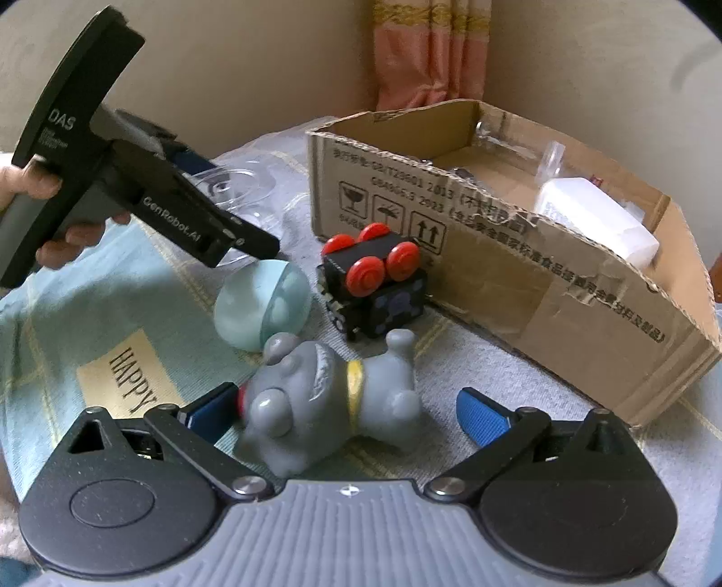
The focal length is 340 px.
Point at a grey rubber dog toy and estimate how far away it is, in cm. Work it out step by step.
Pixel: (325, 398)
Edges: (241, 406), (422, 401)
Apparent size = sqrt((422 - 241)^2 + (406 - 401)^2) = 181 px
True size: about 6.3 cm
Depth = focal length * true size / apparent size = 340 * 6.3 / 181 = 11.8 cm
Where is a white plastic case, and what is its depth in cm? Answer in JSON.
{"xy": [596, 221], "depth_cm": 16.9}
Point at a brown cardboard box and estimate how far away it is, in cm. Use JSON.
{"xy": [542, 289], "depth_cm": 13.5}
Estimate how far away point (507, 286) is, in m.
0.148
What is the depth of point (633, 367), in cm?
11.5
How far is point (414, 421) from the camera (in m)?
0.109
